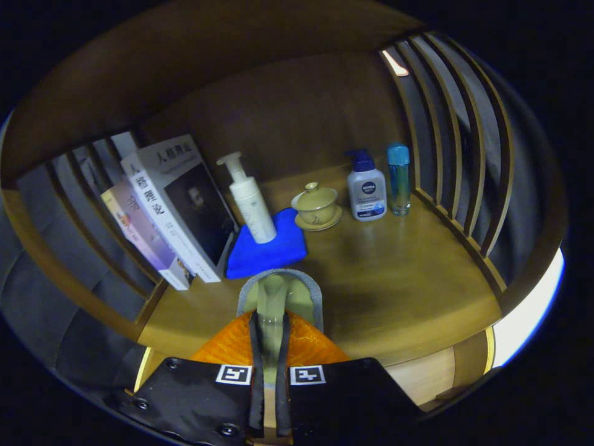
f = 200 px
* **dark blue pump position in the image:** (363, 163)
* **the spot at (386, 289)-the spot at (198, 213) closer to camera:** spot at (386, 289)
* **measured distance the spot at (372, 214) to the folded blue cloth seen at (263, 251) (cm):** 19.8
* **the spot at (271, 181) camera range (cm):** 40.2
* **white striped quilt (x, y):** not in the image
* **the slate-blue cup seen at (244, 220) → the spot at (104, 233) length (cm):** not in this picture
